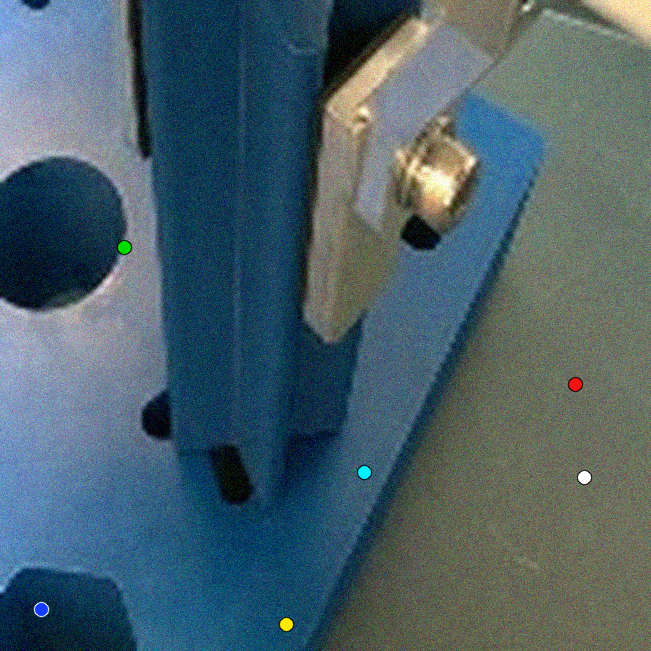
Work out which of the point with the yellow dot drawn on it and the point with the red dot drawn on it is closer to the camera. the point with the yellow dot drawn on it
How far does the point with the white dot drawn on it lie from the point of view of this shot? about 0.256m
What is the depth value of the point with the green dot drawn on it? about 0.212m
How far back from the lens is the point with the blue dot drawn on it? about 0.184m
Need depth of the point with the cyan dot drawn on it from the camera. about 0.191m
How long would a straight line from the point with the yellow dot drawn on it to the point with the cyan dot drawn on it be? about 0.035m
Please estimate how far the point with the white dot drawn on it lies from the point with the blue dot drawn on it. about 0.170m
